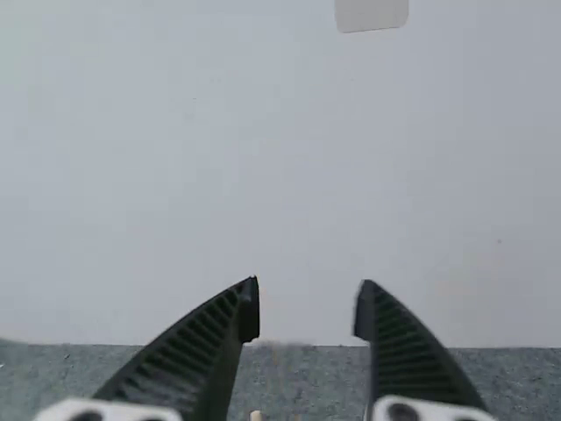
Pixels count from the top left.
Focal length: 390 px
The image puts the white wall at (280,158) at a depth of 37.5 cm.
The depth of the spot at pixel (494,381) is 37.8 cm.
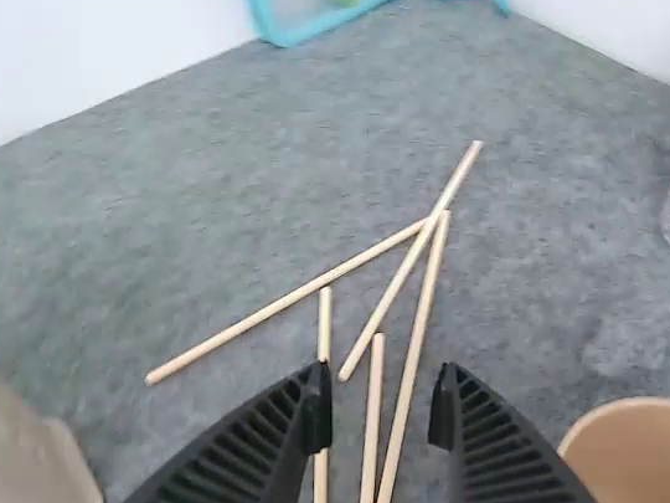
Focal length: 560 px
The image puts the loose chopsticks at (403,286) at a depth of 30.6 cm.
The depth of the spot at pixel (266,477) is 9.2 cm.
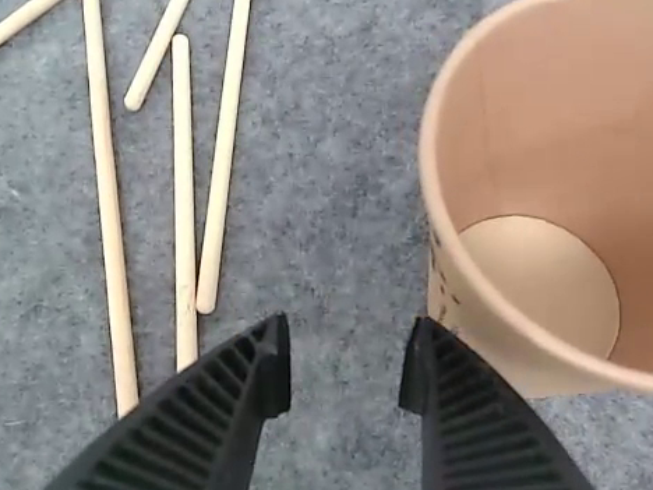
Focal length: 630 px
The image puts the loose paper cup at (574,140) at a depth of 14.9 cm.
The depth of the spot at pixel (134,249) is 19.5 cm.
